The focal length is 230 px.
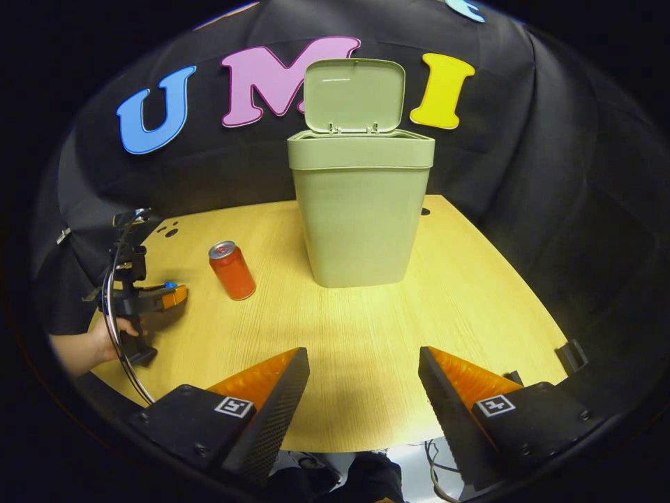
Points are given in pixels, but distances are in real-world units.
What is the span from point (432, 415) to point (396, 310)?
0.211 meters

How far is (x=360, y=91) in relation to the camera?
0.327 meters

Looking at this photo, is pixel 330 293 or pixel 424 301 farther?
pixel 330 293

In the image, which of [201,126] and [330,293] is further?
[201,126]

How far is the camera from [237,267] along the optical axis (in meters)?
0.371

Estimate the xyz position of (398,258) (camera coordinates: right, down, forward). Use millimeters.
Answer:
(109, 13, 375)

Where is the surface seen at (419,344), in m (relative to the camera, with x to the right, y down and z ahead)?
(0.127, 0.163, 0.304)

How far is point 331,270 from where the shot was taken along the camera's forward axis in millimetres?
390

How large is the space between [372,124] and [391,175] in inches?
8.08

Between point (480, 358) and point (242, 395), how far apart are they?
1.124ft

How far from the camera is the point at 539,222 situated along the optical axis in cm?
50.7

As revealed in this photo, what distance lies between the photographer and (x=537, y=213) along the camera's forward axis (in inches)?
20.08

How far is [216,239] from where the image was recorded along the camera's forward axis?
599 millimetres

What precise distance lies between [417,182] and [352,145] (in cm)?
10.7

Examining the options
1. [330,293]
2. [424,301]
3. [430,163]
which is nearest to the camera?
[430,163]

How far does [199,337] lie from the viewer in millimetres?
333

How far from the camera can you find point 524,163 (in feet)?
1.619

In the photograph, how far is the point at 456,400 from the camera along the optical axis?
6.9 cm

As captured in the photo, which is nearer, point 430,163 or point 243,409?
point 243,409

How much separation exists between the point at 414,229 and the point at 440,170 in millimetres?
442

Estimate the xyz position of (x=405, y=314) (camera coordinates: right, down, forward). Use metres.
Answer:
(0.118, 0.120, 0.355)

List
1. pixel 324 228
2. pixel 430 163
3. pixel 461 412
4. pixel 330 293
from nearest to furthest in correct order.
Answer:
pixel 461 412, pixel 430 163, pixel 324 228, pixel 330 293

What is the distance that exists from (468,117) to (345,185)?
0.536 m
